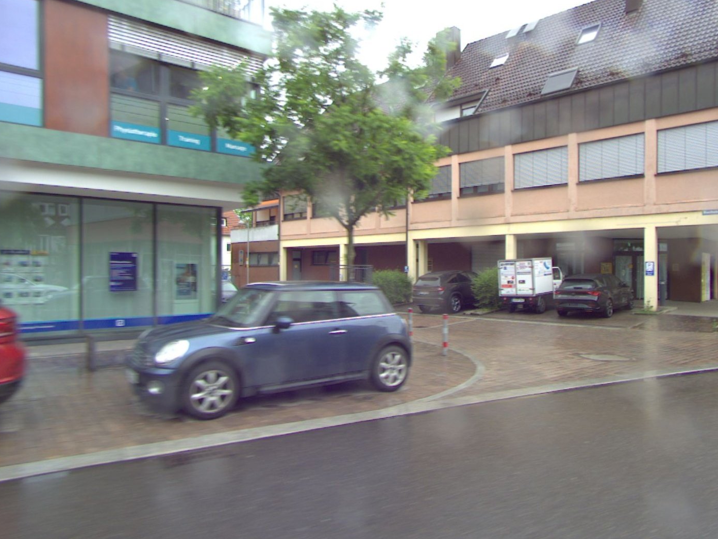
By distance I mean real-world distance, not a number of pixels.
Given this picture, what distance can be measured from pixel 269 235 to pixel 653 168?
24.2 meters

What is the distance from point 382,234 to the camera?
28.7 meters

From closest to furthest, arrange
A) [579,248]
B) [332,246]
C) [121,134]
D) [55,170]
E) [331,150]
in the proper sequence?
[331,150]
[55,170]
[121,134]
[579,248]
[332,246]

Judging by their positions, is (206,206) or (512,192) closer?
(206,206)

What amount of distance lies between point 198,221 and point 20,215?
3756mm

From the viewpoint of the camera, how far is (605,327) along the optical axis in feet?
48.8

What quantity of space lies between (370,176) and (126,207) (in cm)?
600

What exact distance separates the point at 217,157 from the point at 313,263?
2473 centimetres

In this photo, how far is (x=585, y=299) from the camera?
17.4m

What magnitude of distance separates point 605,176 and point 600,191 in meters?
0.54

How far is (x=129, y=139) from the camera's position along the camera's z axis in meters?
9.92

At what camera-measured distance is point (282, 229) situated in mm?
34854

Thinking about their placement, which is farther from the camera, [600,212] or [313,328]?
[600,212]

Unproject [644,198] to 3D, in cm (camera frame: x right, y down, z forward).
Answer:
(1040, -247, 1868)

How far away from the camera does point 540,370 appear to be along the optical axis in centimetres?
814

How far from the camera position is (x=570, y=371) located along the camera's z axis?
8150mm

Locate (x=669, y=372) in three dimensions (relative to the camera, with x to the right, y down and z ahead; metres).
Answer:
(4.94, 1.57, 8.15)

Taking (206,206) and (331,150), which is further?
(206,206)

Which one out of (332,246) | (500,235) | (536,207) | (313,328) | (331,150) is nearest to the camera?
(313,328)

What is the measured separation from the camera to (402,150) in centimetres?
858

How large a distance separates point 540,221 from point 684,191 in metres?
5.18

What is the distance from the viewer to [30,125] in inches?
349

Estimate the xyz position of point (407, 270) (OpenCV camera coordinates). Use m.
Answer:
(2.49, 0.06, 26.18)
